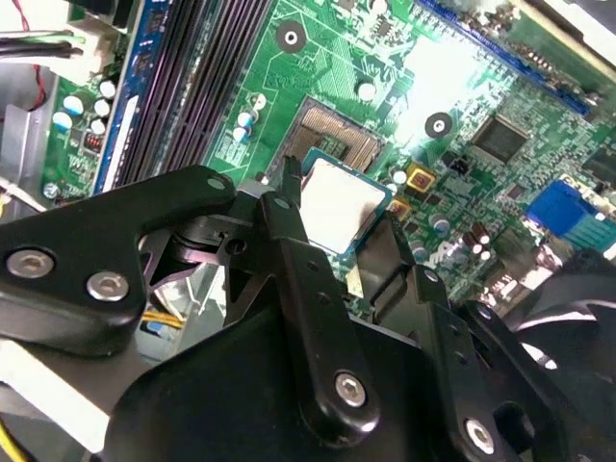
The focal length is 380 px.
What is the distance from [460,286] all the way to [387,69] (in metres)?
0.131

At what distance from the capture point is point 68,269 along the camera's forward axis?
0.209 ft

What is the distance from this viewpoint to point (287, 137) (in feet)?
0.572

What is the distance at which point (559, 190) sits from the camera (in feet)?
0.596

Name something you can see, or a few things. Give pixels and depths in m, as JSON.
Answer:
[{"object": "open socket", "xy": [338, 134], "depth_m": 0.173}, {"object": "cpu", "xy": [342, 204], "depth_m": 0.147}]

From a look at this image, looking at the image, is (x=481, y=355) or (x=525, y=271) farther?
(x=525, y=271)

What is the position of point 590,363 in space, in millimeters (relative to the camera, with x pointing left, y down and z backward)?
(-103, 49, -137)

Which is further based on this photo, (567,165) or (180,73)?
(567,165)

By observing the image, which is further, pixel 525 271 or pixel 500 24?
pixel 525 271

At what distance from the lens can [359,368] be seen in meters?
0.068

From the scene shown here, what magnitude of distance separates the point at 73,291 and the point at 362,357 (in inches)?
2.00

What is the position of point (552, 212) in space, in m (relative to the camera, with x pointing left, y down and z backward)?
(-0.116, -0.008, -0.178)

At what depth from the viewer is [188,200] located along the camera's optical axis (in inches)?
3.72

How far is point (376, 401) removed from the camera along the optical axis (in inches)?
2.51

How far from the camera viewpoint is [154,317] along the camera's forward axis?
8.19 inches

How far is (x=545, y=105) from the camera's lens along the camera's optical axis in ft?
0.547

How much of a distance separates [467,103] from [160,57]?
0.429 feet

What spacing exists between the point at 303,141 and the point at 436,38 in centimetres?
6.9
